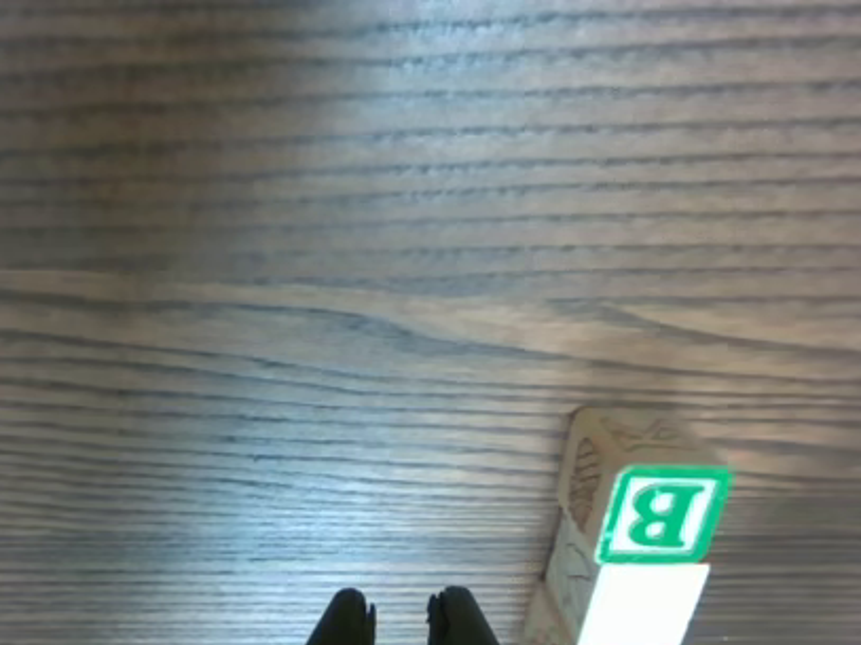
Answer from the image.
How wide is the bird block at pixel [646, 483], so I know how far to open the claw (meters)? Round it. 0.04 meters
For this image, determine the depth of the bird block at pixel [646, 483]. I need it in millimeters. I'd estimate 163 millimeters.
